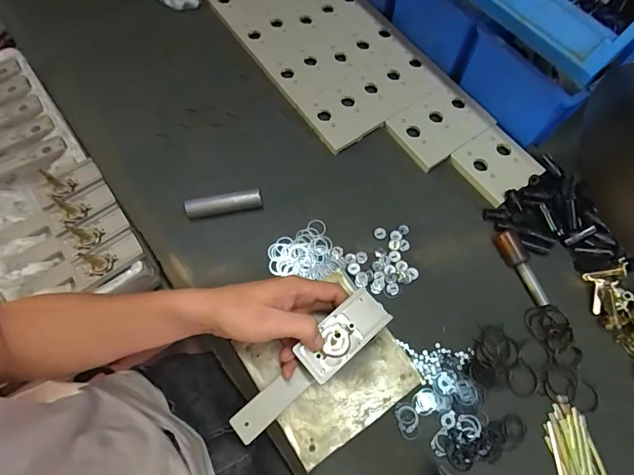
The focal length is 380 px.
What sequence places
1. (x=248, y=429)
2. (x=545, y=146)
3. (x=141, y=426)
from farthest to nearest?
1. (x=545, y=146)
2. (x=141, y=426)
3. (x=248, y=429)

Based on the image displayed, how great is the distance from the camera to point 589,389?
410 mm

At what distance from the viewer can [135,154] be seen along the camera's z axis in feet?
1.792

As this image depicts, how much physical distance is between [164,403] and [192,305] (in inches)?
9.36

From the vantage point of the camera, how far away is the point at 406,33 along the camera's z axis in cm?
60.8

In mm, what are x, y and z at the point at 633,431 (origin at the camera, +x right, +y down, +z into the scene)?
(340, 208, 406)

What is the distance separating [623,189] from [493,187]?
0.528 feet

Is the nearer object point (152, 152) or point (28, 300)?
point (28, 300)

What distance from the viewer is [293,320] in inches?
13.02

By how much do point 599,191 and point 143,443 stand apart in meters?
0.635

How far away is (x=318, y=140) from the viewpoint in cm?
53.7

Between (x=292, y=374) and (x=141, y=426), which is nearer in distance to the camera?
(x=292, y=374)

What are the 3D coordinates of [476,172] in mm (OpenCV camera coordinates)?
(215, -88, 509)

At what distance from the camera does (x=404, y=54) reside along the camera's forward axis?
580 mm

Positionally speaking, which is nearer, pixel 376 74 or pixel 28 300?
pixel 28 300

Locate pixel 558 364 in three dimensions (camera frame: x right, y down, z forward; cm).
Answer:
(26.8, 14.1, 41.9)

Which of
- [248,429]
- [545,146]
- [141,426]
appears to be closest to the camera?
[248,429]

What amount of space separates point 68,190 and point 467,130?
58.1 centimetres

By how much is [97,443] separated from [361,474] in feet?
0.868

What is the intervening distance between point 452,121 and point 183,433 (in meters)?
0.555

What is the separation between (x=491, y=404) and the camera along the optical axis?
0.404m

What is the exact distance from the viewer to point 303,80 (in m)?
0.564

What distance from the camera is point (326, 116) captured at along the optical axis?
1.774 feet
